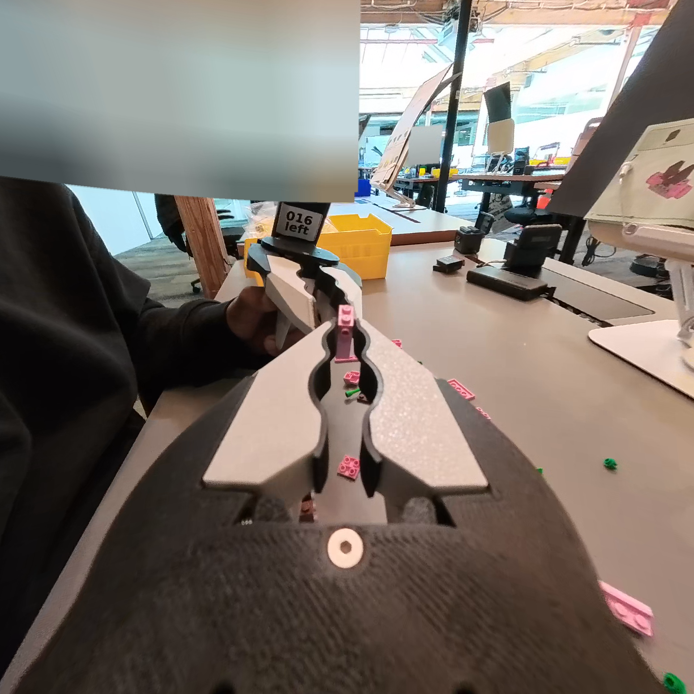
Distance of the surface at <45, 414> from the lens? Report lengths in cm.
20 centimetres
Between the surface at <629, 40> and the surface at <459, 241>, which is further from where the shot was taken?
The surface at <629, 40>
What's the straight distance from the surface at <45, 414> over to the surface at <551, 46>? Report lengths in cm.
798 centimetres
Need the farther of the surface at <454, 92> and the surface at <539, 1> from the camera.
The surface at <539, 1>
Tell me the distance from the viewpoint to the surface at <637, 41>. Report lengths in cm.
485 centimetres
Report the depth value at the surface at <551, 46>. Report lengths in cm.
499 centimetres
